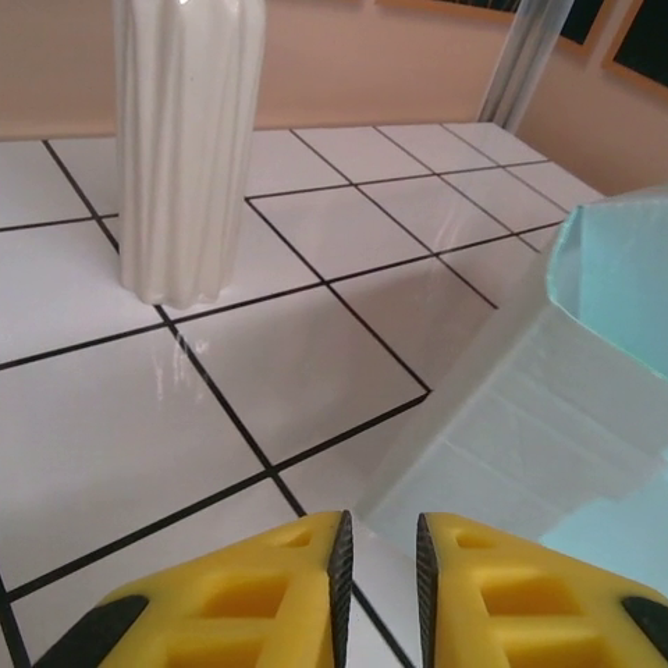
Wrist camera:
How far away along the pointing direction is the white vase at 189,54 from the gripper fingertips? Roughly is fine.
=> ~6 in.
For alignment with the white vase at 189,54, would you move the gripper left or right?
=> Left.
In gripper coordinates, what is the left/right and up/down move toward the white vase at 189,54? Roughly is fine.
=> Left: 3 in, up: 3 in.
